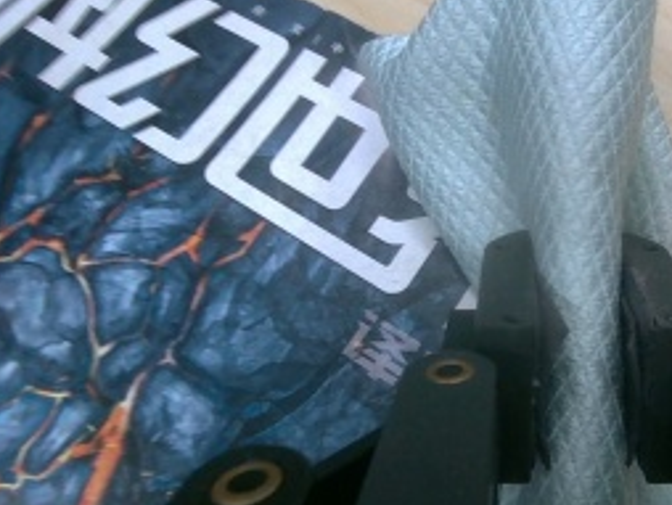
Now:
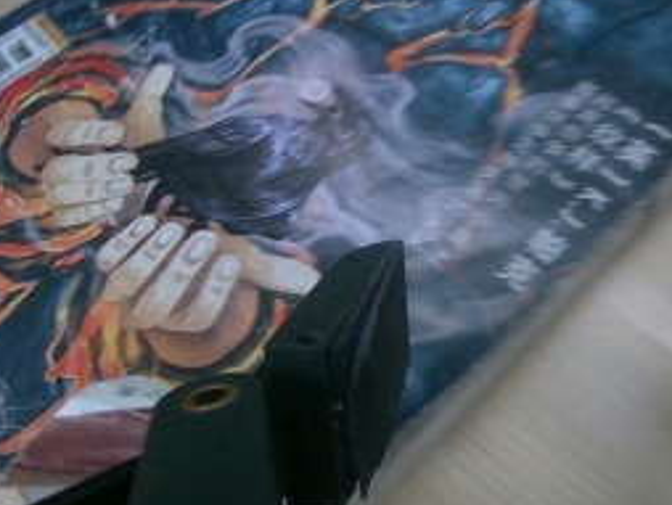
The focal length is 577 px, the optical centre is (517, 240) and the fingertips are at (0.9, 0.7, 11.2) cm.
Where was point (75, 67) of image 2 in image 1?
out of view
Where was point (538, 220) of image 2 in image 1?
out of view
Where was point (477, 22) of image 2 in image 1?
[42, 454]
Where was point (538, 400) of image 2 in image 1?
out of view
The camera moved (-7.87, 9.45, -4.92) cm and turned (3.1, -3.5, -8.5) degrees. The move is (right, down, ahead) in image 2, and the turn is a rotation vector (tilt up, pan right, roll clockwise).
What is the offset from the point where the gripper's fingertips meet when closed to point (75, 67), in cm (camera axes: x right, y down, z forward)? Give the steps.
Match in image 1: out of view, so can't triangulate
Depth ≈ 16.1 cm
Right of the camera ≈ -12.5 cm
Down from the camera ≈ -4.9 cm
From the fingertips = (right, down, depth) - fingertips = (-12.5, -4.9, 16.1) - (0.9, 0.7, 11.2) = (-13.4, -5.6, 4.9) cm
Between the fingers? no
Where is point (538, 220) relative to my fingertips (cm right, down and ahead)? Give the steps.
Match in image 1: out of view, so can't triangulate
Depth ≈ 13.4 cm
Right of the camera = (x - centre x) · depth / focal length = (538 - 517) · 13.4 / 577 = 0.5 cm
Down from the camera = (y - centre y) · depth / focal length = (220 - 240) · 13.4 / 577 = -0.5 cm
From the fingertips = (right, down, depth) - fingertips = (0.5, -0.5, 13.4) - (0.9, 0.7, 11.2) = (-0.4, -1.2, 2.2) cm
Between the fingers? no
